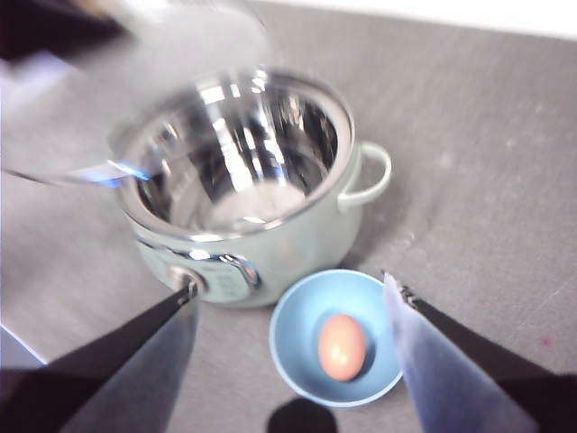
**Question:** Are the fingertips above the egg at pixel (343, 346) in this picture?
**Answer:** Yes.

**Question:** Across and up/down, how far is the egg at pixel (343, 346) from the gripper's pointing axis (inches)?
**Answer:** Right by 1.6 inches, down by 6.3 inches.

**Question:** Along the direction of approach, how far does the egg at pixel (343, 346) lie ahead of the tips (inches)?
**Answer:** 6.7 inches.

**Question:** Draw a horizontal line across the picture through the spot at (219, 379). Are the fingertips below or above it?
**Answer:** Above.

